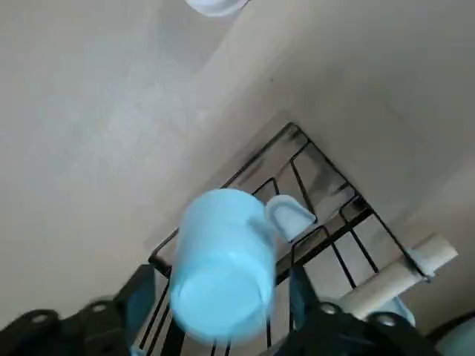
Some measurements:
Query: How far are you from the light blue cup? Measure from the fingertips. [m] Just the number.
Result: 0.016
